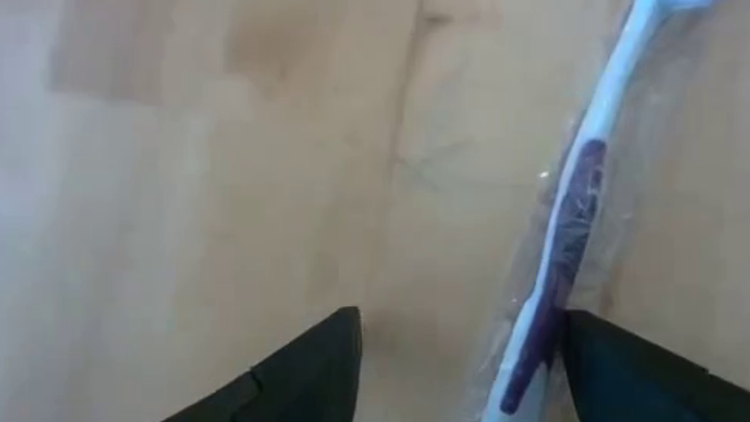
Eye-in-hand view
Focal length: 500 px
| left or right the wrapped toothbrush at [567, 239] | right |
| the wrapped toothbrush at [567, 239] depth from viewpoint | 10 cm |
| Aim at the wrapped toothbrush at [567, 239] image vertical direction | up |
